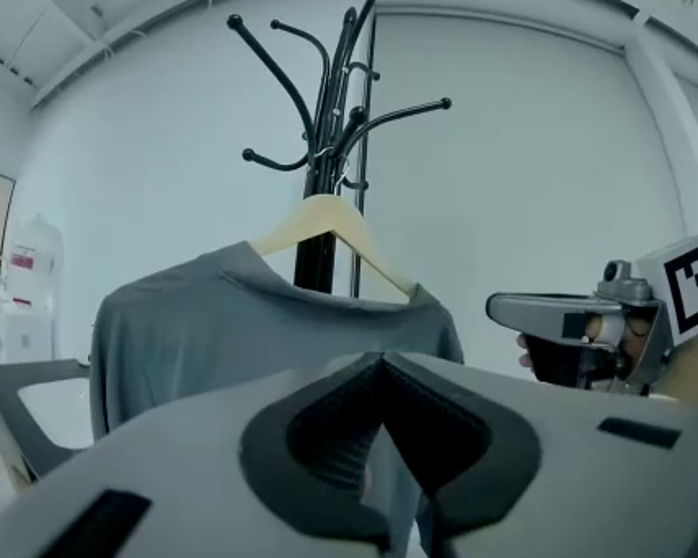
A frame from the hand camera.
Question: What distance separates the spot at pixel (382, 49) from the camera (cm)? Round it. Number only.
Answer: 86

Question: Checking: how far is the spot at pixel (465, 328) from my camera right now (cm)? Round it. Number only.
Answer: 77

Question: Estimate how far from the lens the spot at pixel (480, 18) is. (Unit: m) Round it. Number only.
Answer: 0.75

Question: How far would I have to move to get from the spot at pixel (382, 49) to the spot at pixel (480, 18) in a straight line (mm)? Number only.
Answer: 623

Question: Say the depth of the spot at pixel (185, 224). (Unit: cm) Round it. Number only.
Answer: 78

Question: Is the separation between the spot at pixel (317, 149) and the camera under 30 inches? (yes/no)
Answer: yes

